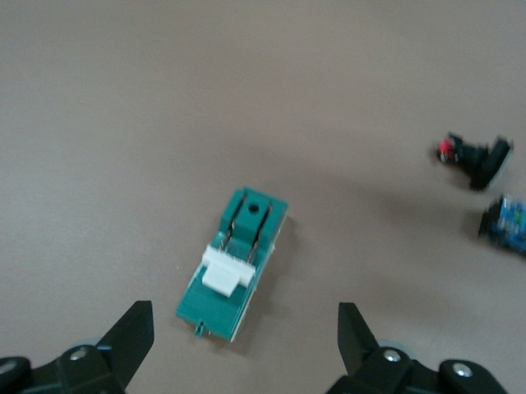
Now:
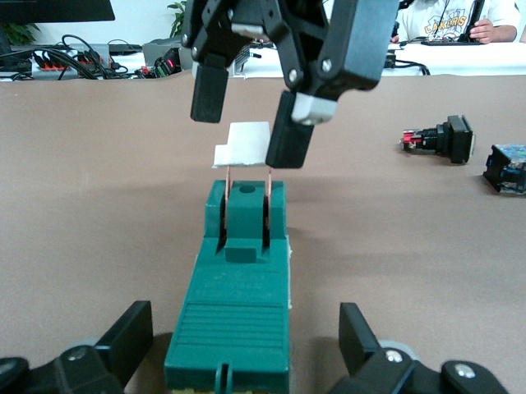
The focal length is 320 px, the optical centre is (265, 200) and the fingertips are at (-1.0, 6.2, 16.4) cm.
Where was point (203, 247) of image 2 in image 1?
[215, 238]
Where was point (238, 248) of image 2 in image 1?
[236, 244]
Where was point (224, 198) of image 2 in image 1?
[237, 211]
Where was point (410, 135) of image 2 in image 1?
[448, 145]
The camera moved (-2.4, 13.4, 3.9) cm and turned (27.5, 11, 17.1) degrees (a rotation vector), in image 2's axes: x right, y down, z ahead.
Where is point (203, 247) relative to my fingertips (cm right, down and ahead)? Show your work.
Same point in image 1: (215, 238)
Lens distortion: small
With the camera's turn undone = (215, 238) rotated by (-27.5, -11, -17.1) degrees = (175, 453)
Parallax in y = 453 − 247 = 206 px
Pixels from centre = 453 − 200 = 253 px
Depth = (focal length × move down − pixels from centre × move ahead) ÷ parallax = (320 × 13.4 − 253 × 3.9) ÷ 206 = (4288 − 986.7) ÷ 206 = 3301.3 ÷ 206 = 16.0 cm
Right of the camera = (x − centre x) × depth ÷ focal length = (203 − 265) × 16.0 ÷ 320 = -3.1 cm
Down from the camera = (y − centre y) × depth ÷ focal length = (247 − 200) × 16.0 ÷ 320 = 2.4 cm
Offset = (right, down, depth) − fingertips = (-3.1, 2.4, 16.0) − (-1.0, 6.2, 16.4) = (-2.1, -3.8, -0.4) cm
Between the fingers? no
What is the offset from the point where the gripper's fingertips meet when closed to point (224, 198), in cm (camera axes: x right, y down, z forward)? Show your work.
Same point in image 1: (237, 211)
Lens distortion: small
With the camera's turn undone = (237, 211) rotated by (-27.5, -11, -17.1) degrees = (195, 403)
Parallax in y = 403 − 198 = 205 px
Pixels from centre = 403 − 200 = 203 px
Depth = (focal length × move down − pixels from centre × move ahead) ÷ parallax = (320 × 13.4 − 203 × 3.9) ÷ 205 = (4288 − 791.7) ÷ 205 = 3496.3 ÷ 205 = 17.1 cm
Right of the camera = (x − centre x) × depth ÷ focal length = (224 − 265) × 17.1 ÷ 320 = -2.2 cm
Down from the camera = (y − centre y) × depth ÷ focal length = (198 − 200) × 17.1 ÷ 320 = -0.1 cm
Offset = (right, down, depth) − fingertips = (-2.2, -0.1, 17.1) − (-1.0, 6.2, 16.4) = (-1.2, -6.3, 0.7) cm
Between the fingers? no
